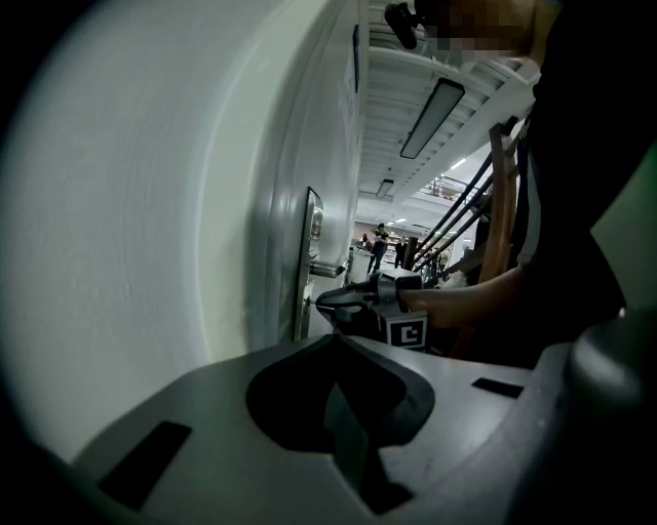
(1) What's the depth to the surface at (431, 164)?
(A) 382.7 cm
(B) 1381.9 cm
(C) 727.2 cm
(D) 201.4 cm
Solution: D
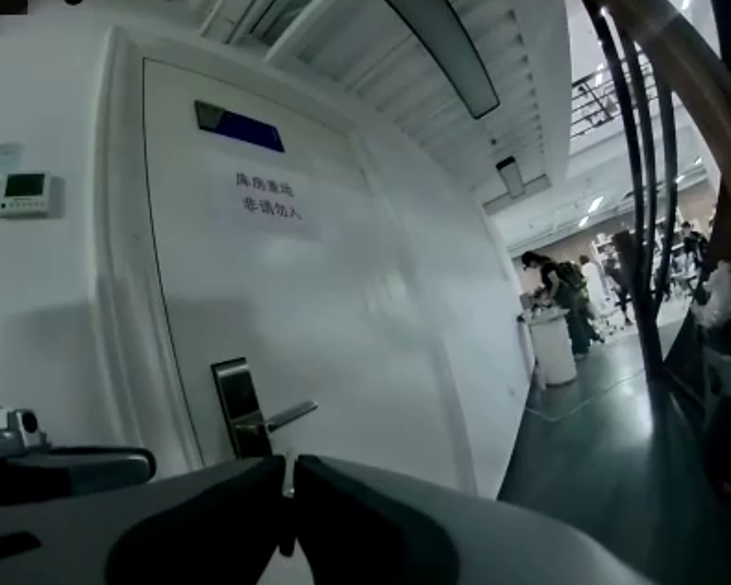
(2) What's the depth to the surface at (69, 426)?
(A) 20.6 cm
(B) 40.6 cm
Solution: A
